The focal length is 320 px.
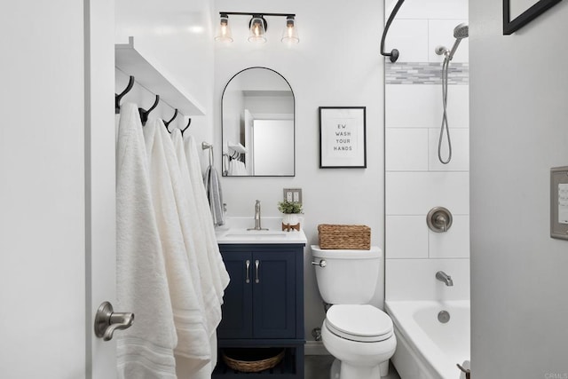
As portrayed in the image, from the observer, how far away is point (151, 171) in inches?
37.1

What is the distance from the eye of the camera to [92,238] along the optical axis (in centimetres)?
58

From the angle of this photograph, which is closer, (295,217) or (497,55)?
(497,55)

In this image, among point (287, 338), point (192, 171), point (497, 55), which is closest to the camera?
point (497, 55)

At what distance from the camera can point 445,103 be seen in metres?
2.15

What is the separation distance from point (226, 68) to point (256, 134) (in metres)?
0.52

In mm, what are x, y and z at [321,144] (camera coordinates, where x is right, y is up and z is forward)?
(272, 326, 2271)

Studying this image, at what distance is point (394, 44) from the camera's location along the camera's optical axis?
88.7 inches

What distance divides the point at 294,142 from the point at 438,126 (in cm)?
104

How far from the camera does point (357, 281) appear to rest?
204cm

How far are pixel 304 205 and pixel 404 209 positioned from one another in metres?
0.71

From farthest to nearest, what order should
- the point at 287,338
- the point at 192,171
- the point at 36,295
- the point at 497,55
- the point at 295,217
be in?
the point at 295,217 > the point at 287,338 > the point at 192,171 > the point at 497,55 > the point at 36,295

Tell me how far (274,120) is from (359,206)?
0.88m

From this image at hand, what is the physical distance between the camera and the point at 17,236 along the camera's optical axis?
0.41 meters

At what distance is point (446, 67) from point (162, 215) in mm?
2087

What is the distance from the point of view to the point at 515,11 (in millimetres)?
736

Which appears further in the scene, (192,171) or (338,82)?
(338,82)

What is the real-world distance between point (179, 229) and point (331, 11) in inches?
80.7

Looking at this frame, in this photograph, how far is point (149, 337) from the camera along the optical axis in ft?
2.62

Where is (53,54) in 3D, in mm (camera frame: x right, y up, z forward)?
(-354, 207, 484)

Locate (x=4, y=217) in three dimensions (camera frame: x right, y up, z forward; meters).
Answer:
(-0.35, -0.03, 0.39)

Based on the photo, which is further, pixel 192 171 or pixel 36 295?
pixel 192 171

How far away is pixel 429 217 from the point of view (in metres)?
2.24
